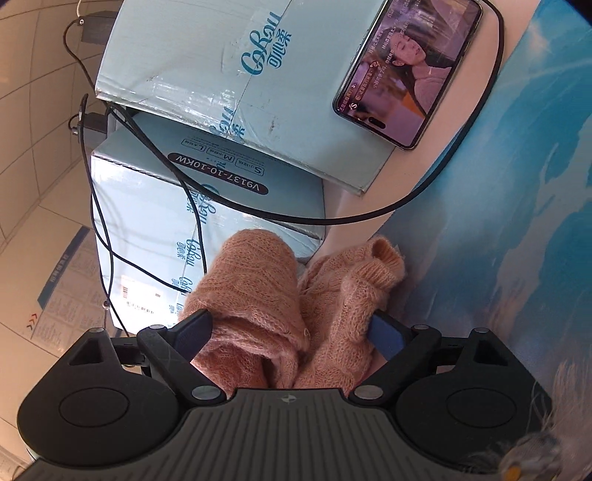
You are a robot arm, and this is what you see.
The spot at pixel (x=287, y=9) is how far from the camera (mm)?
150 millimetres
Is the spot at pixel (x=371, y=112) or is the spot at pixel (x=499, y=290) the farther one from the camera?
the spot at pixel (x=371, y=112)
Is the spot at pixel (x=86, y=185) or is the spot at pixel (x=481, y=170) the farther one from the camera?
the spot at pixel (x=86, y=185)
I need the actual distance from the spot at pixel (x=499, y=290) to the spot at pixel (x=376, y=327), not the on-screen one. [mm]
62 millimetres
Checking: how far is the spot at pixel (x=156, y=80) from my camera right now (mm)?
178 millimetres
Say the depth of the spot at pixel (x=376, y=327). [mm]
117 millimetres
